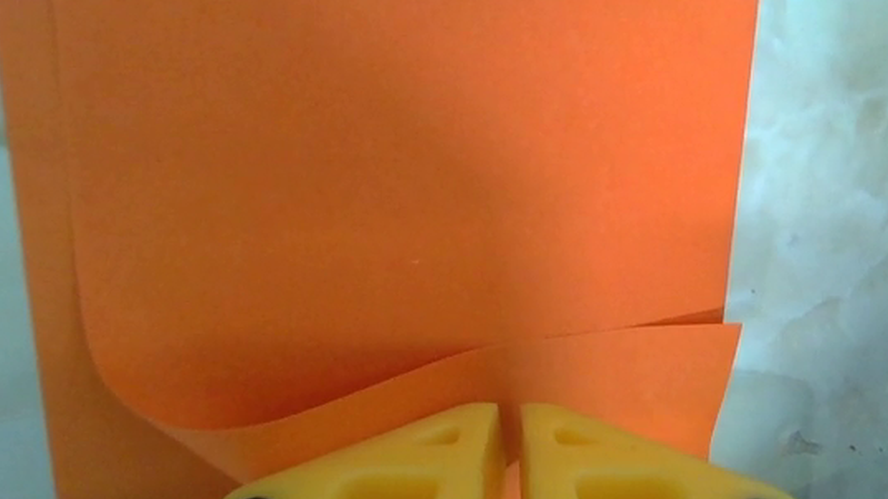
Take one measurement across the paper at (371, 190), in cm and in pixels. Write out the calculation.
Physical span ≈ 9.6 cm
Opposite edges: (17, 190), (736, 190)
Span in pixels = 736 - 17 = 719 px
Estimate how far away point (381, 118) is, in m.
0.076
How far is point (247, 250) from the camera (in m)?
0.072
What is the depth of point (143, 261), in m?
0.067
